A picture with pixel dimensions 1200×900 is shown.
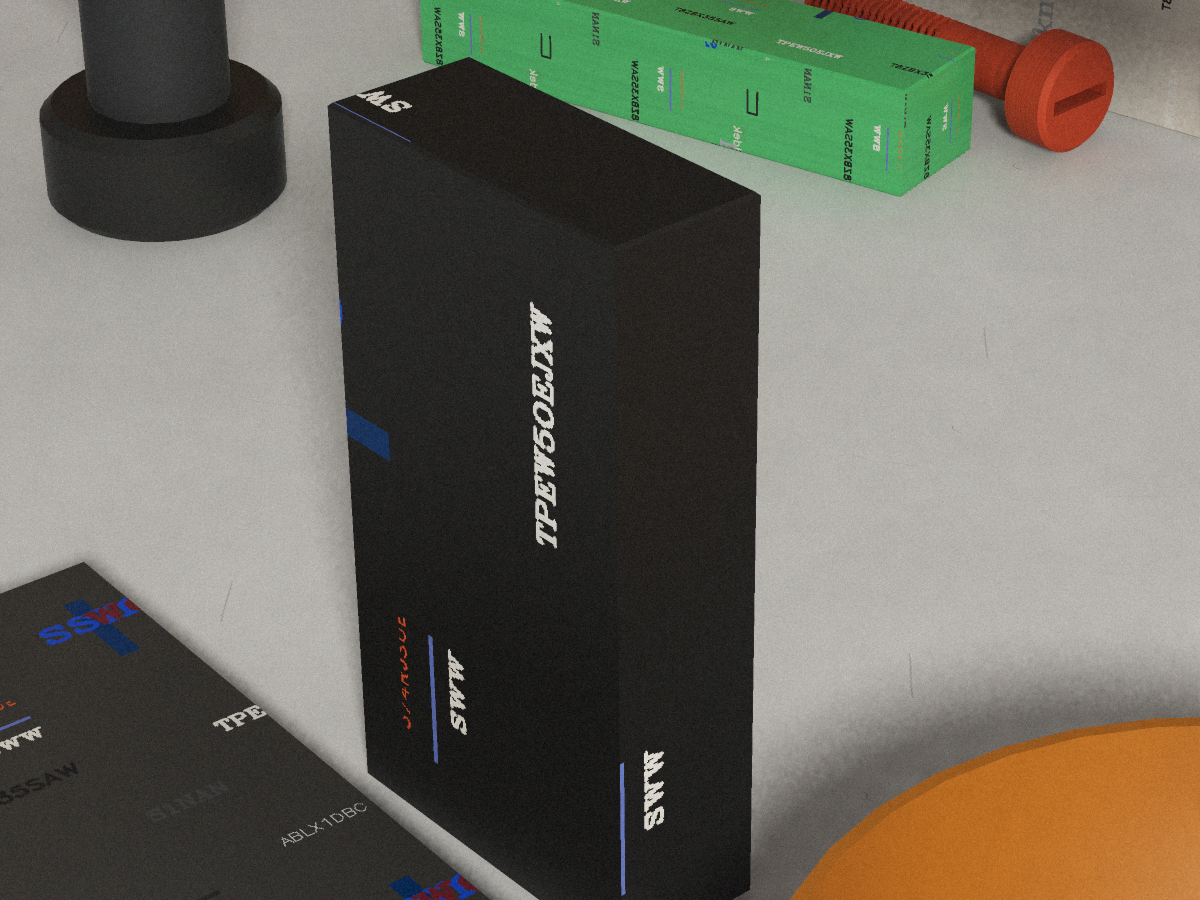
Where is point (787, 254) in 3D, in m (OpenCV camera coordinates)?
(0.058, -0.060, 0.969)

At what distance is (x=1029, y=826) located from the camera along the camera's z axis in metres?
0.630

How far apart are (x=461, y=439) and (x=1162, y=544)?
0.244 m

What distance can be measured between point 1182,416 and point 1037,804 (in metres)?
0.272

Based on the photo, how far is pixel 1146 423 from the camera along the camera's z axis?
0.875 m

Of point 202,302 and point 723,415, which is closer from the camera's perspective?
point 723,415

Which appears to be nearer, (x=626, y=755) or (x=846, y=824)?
(x=626, y=755)

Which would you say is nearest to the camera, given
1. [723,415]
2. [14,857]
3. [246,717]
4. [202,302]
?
[723,415]

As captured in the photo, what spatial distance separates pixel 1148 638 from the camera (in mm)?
781

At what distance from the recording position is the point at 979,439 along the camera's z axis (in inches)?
34.19

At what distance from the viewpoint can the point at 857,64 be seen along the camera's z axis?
100.3 cm

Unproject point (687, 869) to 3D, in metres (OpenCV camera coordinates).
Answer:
(0.019, 0.091, 0.677)

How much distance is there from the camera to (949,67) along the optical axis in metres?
1.004

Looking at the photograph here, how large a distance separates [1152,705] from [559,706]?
172mm

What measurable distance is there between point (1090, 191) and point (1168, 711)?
0.291 metres

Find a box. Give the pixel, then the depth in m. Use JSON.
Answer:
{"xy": [551, 482], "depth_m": 0.632}

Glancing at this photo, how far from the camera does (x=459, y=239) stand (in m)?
0.628

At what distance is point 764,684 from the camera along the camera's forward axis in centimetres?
76.6
